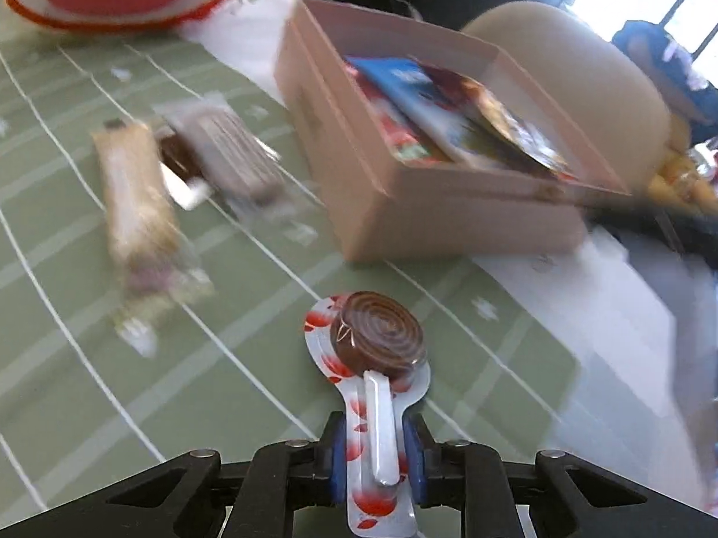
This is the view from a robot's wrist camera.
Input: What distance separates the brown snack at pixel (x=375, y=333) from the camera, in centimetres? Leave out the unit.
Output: 15.7
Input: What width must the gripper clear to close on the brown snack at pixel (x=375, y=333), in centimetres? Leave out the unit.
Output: 3.5
